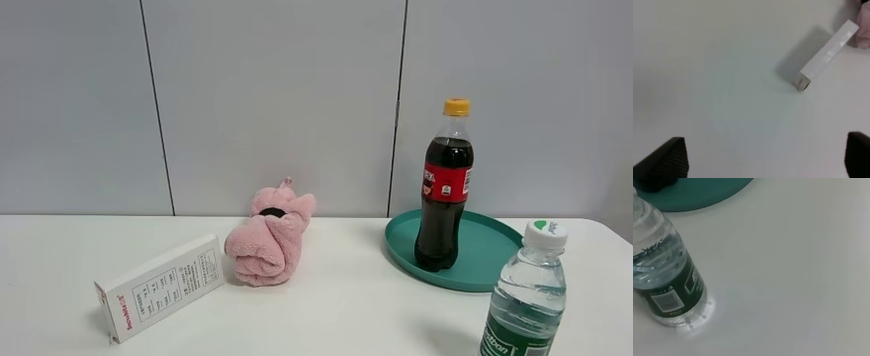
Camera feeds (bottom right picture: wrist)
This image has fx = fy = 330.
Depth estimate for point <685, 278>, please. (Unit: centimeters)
34.3

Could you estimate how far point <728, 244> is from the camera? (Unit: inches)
18.7

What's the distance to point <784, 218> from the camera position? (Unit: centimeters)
49.6

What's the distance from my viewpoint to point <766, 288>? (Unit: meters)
0.425

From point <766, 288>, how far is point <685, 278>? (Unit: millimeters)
119

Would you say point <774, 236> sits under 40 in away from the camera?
Yes

